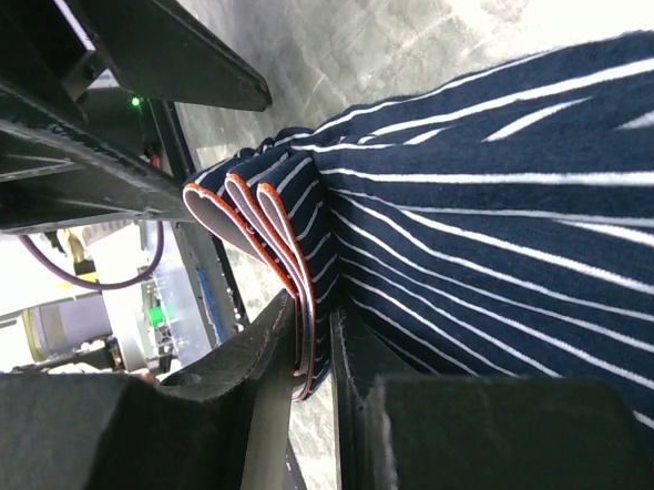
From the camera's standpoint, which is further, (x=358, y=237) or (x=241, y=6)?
(x=241, y=6)

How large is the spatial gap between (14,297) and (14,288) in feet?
0.165

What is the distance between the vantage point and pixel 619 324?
0.062 metres

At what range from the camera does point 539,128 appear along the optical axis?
0.067 metres

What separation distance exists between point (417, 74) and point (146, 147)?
337 mm

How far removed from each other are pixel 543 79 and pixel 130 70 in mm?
163

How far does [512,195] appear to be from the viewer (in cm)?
7.0

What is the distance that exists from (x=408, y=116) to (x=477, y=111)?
0.020m

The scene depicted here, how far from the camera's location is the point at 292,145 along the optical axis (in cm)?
12.9

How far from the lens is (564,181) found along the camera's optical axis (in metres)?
0.062

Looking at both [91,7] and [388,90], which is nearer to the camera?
[388,90]

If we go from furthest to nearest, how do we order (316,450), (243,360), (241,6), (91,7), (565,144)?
(316,450), (241,6), (91,7), (243,360), (565,144)

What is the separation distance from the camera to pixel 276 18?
6.15 inches

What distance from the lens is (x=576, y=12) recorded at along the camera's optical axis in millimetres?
68

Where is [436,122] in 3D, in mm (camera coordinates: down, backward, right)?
(-25, -89, 22)

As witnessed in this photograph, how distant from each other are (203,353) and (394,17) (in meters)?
0.429

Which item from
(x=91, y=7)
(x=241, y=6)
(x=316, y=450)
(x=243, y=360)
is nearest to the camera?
(x=243, y=360)

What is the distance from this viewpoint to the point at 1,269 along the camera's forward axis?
2446 mm

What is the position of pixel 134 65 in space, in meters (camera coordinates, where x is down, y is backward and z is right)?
(-0.071, -0.172, -0.076)

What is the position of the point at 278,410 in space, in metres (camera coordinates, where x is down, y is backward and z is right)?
(0.038, -0.099, -0.011)

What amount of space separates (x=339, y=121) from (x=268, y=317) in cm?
5.7

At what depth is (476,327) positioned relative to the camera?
8.8cm

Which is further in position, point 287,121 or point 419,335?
point 287,121
